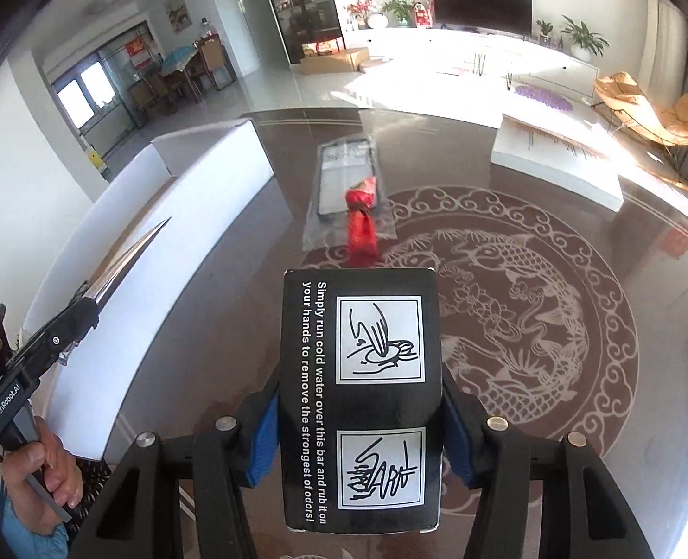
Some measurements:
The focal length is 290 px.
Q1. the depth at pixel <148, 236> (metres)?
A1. About 0.237m.

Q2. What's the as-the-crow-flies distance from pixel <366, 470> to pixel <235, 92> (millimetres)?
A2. Close to 4015mm.

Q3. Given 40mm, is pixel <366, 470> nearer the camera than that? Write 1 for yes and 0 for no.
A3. 0

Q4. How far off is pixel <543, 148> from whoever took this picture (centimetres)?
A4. 29.3cm from the camera.

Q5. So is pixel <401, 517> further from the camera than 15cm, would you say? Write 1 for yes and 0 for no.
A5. 0

